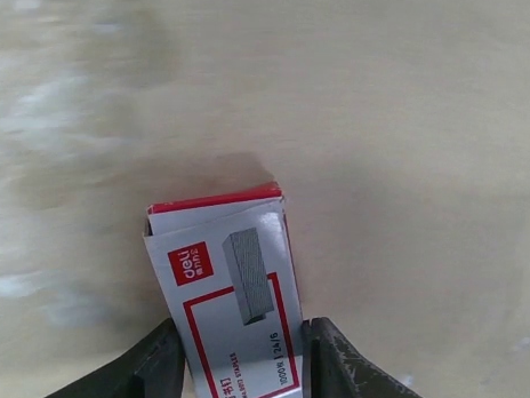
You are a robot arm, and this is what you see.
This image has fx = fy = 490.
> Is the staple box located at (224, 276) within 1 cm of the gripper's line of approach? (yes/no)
no
